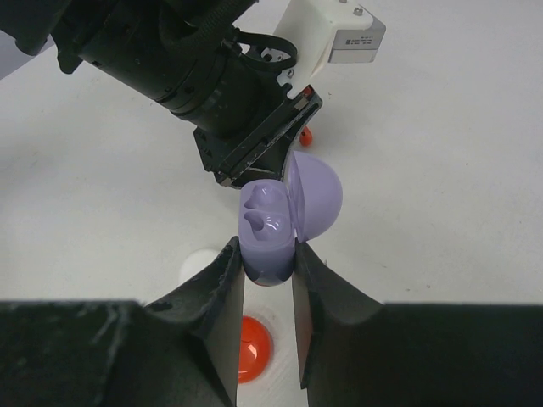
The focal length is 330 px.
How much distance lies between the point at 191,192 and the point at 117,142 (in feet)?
0.465

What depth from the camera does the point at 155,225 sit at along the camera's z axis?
342 mm

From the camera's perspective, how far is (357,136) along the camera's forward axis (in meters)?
0.357

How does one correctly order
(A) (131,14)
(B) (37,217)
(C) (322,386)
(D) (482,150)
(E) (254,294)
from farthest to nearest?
(B) (37,217) → (D) (482,150) → (E) (254,294) → (A) (131,14) → (C) (322,386)

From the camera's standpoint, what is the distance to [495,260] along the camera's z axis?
0.268 m

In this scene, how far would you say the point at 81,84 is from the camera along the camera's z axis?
49.5 cm

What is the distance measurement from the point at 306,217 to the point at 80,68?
56.3 centimetres

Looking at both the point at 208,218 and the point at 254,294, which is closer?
the point at 254,294

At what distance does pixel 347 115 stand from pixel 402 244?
0.537ft

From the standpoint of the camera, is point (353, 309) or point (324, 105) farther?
point (324, 105)

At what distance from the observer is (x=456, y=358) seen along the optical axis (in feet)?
0.102

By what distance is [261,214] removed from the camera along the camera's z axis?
126mm

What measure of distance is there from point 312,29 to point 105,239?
28.4 cm

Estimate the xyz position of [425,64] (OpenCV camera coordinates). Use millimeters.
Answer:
(184, -170, 395)

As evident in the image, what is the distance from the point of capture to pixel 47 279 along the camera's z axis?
0.331 m

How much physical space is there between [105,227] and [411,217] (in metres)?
0.310

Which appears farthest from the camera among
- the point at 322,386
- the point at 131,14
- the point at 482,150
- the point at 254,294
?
the point at 482,150

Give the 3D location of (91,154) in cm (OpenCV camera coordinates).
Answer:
(-22.9, -6.4, 41.3)

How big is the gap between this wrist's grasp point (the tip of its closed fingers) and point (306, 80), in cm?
11.9

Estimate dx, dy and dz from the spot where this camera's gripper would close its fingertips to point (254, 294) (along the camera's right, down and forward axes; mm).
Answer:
(-15, 60, 139)

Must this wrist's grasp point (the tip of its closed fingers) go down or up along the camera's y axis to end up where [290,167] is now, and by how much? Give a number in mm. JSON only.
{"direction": "up", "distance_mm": 32}

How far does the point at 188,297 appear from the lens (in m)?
0.081

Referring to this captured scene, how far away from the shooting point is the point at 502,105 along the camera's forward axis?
0.346m

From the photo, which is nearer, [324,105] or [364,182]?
[364,182]

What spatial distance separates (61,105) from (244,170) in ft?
1.250

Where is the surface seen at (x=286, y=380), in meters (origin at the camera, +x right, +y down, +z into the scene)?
(0.010, 0.133, 0.250)

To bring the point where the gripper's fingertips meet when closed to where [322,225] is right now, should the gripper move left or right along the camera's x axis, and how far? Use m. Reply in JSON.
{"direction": "right", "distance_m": 0.019}
